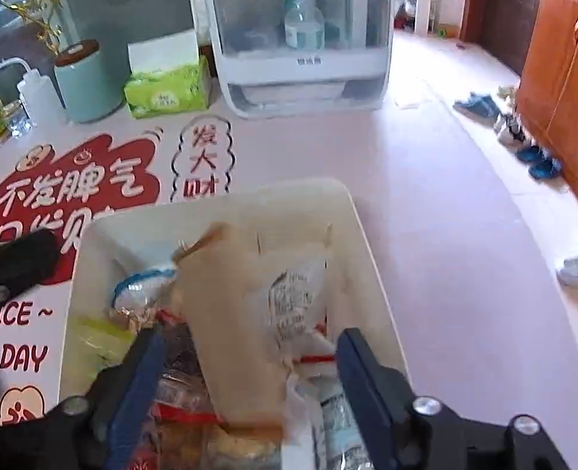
Who's closer to the camera, the point at 276,341 or the point at 65,18? -> The point at 276,341.
What's the distance to the point at 224,29 from the camera position? -> 0.406 meters.
Which is closer: the point at 201,443, the point at 375,317? -> The point at 201,443.
Quick check: how far is the point at 375,317 from the point at 224,29? -> 0.385 meters.
Depth of the point at 75,77 from the viewer? -> 0.486 meters.
In this image, is the point at 329,121 over 0.22 meters away from the camera? -> Yep.
For the log: distance between the point at 276,341 and the point at 201,443? -> 0.095 meters.
